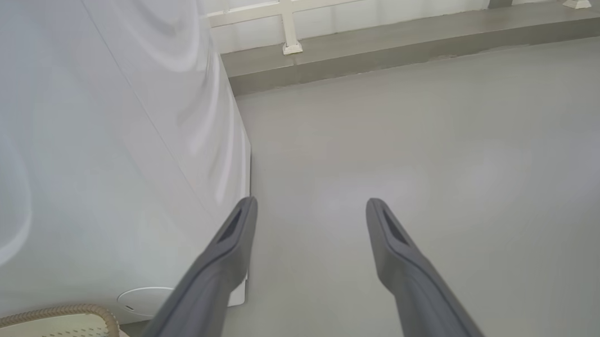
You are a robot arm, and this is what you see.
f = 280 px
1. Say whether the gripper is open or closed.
The gripper is open, with a clear gap between its fingers.
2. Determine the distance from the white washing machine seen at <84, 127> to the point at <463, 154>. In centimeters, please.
Somewhere around 64.0 centimeters.
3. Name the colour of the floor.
The floor is grey.
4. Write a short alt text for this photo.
A gripper's two fingers point across a smooth floor beside a large white object with embossed curves on its side.
